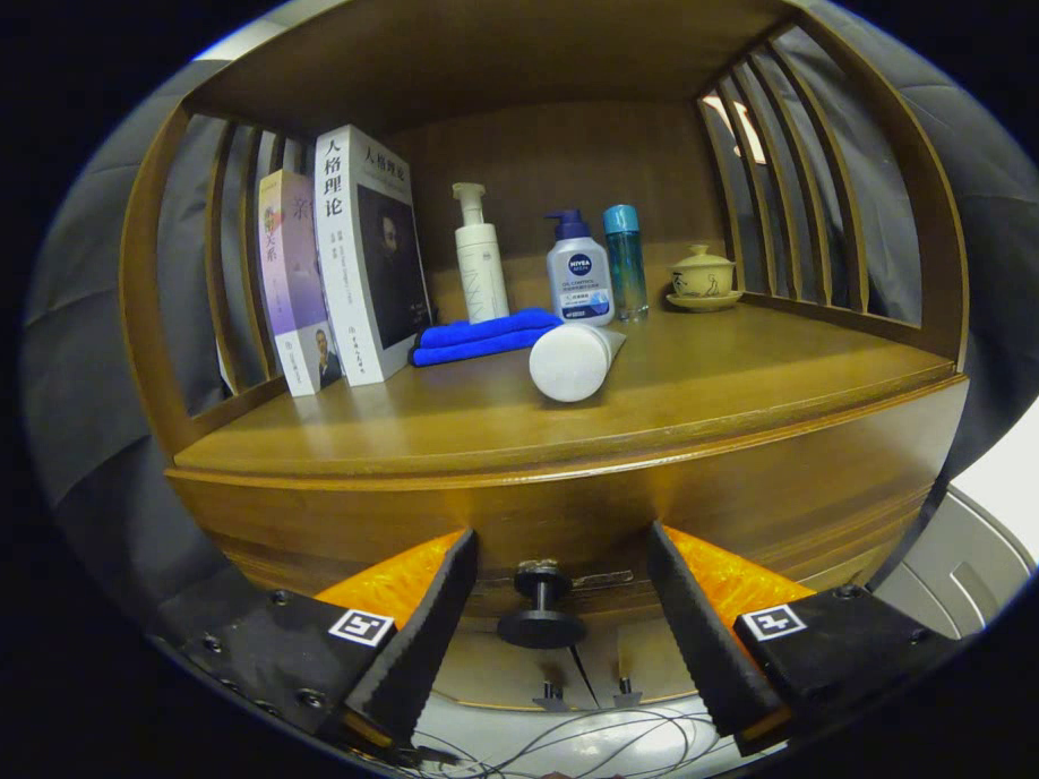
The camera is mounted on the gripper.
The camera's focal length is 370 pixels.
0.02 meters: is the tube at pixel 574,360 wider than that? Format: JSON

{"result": true}

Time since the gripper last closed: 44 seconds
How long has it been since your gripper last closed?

It has been 44 seconds since my gripper last closed.

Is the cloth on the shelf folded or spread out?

The cloth on the shelf is folded.

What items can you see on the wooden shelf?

I can see two books, a blue cloth, a white pump bottle, a Nivea pump bottle, a teal bottle, a white tube and a lidded cup on a saucer.

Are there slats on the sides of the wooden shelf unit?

Yes, both sides of the shelf unit have slats.

